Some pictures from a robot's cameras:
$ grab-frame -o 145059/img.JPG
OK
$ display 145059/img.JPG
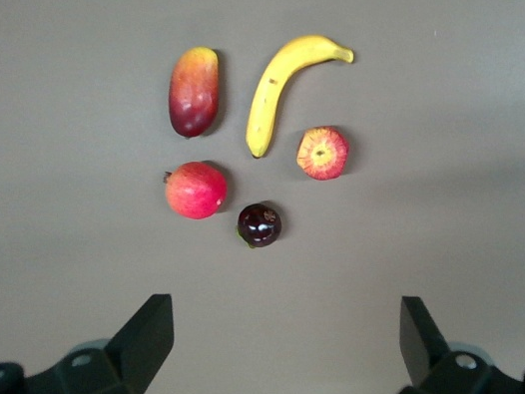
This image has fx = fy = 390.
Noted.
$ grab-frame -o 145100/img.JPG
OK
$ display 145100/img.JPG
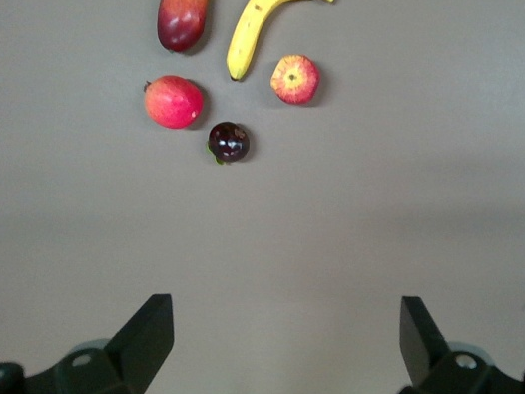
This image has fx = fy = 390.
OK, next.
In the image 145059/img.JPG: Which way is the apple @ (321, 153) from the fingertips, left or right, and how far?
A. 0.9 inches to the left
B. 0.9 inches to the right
B
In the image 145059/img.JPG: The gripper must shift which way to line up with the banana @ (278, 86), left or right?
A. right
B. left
B
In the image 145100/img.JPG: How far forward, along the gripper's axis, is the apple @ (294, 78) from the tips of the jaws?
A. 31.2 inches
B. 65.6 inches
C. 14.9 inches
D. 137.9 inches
C
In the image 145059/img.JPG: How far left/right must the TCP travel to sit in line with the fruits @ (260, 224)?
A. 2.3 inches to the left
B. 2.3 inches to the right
A
